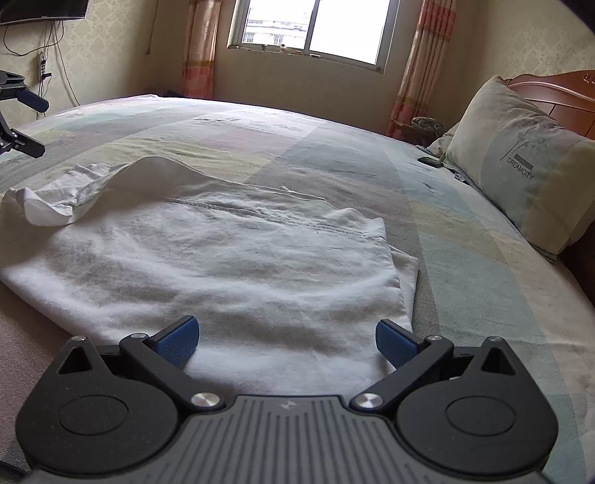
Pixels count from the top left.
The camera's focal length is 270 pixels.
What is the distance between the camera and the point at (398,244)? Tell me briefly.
Maybe 30 cm.
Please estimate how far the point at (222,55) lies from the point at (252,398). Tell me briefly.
~279 cm
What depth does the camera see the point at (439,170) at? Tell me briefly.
Close to 82 cm.
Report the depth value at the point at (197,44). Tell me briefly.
184 cm from the camera.
